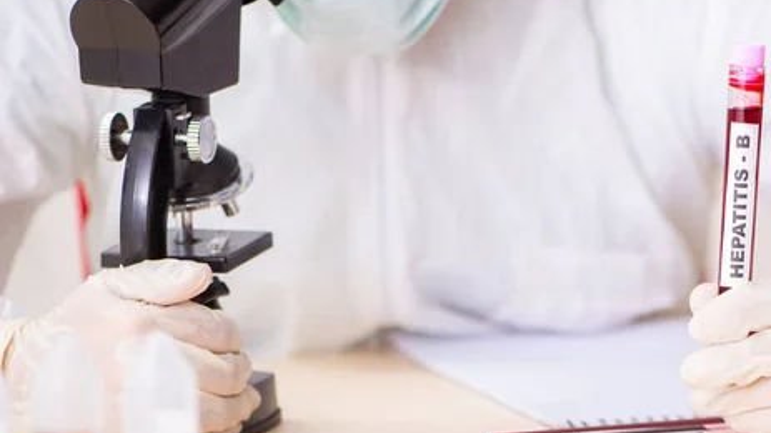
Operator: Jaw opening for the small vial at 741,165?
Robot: 0.6 in
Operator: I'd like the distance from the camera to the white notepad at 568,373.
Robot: 44.2 in
